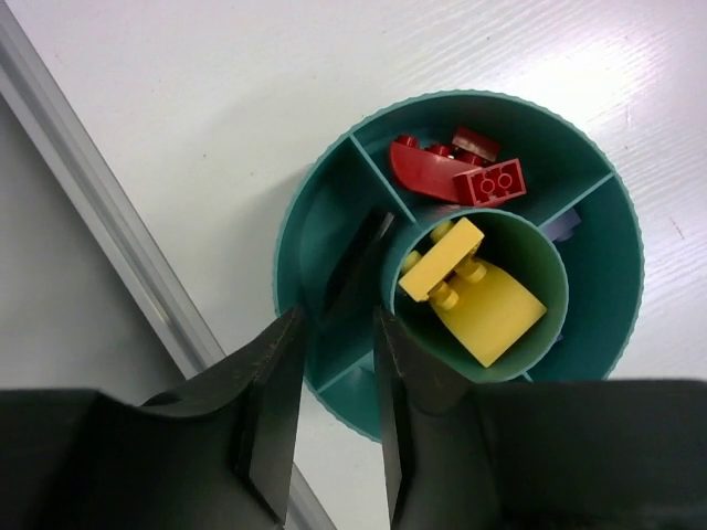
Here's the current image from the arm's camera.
### Quick one: depth of the spot at pixel (341,306)?
a: 10.7cm b: 21.7cm
b

### Distance between the spot at pixel (169,255) and the spot at pixel (297,371) please
a: 10.4cm b: 16.3cm
b

### camera to the spot at pixel (169,255) distance pls
a: 13.6cm b: 25.9cm
b

### Estimate the true distance between the spot at pixel (351,284) and the spot at pixel (149,40).
a: 36.4cm b: 17.9cm
b

### If I'm looking through this camera, how far away is the spot at pixel (308,213)?
a: 12.9cm b: 22.2cm c: 38.2cm
b

### Which object has the greater depth, the spot at pixel (149,40) or the spot at pixel (297,371)?
a: the spot at pixel (297,371) b: the spot at pixel (149,40)
b

### Depth estimate for the spot at pixel (690,70), please.
a: 51.2cm b: 24.9cm
b

### Along the viewing direction, how far away is the spot at pixel (351,284)?
a: 9.6cm b: 14.3cm c: 21.4cm
c

